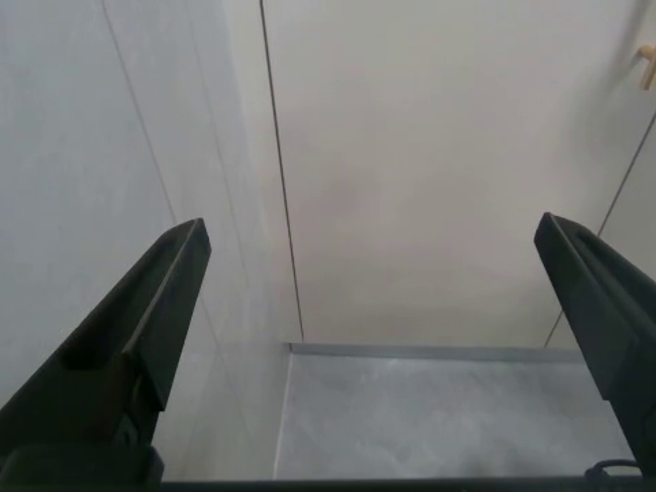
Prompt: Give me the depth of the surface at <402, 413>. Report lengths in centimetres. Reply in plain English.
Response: From the lens, the surface at <402, 413> is about 75.9 centimetres away.

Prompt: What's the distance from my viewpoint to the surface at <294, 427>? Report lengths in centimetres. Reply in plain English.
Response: The range from the camera to the surface at <294, 427> is 74.5 centimetres.

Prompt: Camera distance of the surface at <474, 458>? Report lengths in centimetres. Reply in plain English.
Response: The depth of the surface at <474, 458> is 71.2 centimetres.

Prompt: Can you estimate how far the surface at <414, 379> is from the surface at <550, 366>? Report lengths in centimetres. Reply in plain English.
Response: The distance of the surface at <550, 366> from the surface at <414, 379> is about 25.6 centimetres.

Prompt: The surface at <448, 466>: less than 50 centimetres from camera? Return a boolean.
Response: false

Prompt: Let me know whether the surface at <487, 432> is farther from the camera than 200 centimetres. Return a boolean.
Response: false

